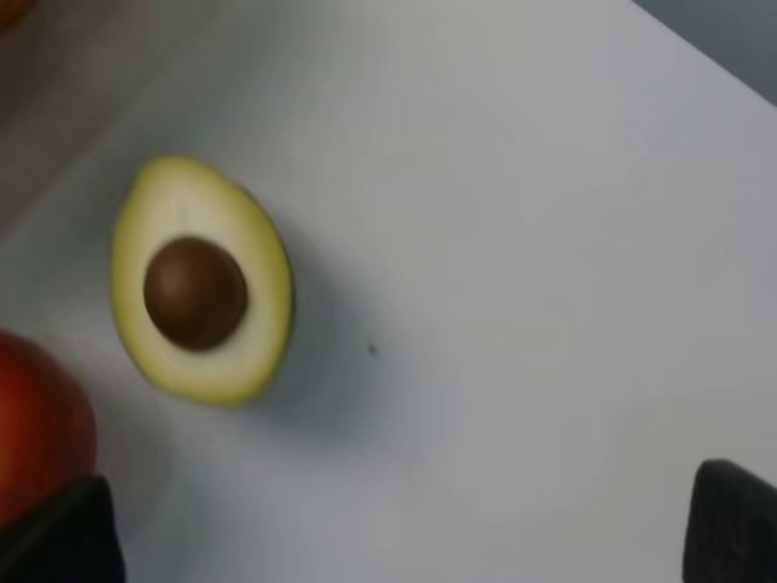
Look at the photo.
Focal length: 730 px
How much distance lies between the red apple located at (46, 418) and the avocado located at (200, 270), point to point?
6.2 cm
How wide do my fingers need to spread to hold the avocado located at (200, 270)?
6.2 cm
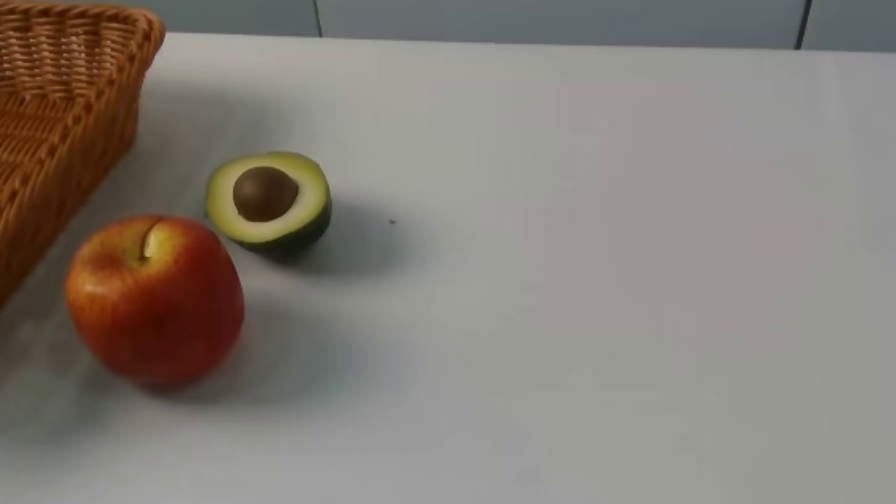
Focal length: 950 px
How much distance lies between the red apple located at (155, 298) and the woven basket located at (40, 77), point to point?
28.6 cm
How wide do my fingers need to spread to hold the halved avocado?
7.0 cm
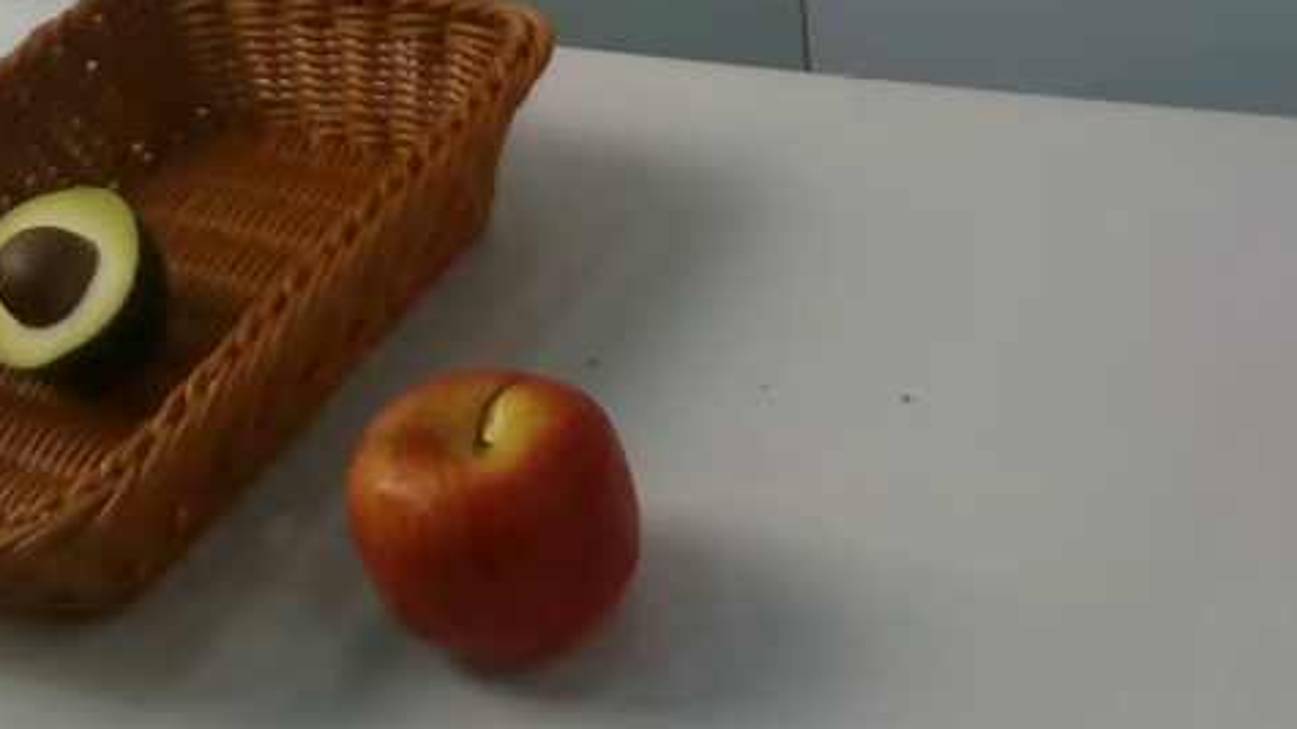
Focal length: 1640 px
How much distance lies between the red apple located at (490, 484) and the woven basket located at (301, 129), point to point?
28.9 cm
